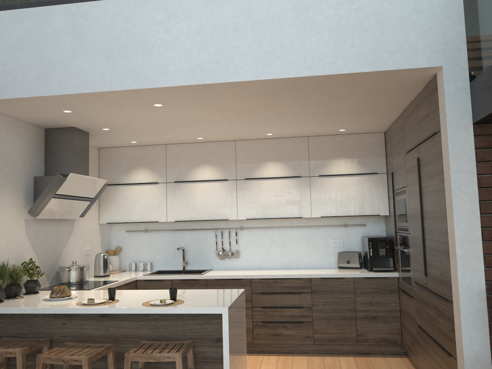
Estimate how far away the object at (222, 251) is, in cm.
527.9
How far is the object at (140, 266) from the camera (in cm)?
537.5
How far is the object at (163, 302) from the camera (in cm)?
305.3
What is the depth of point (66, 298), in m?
3.413
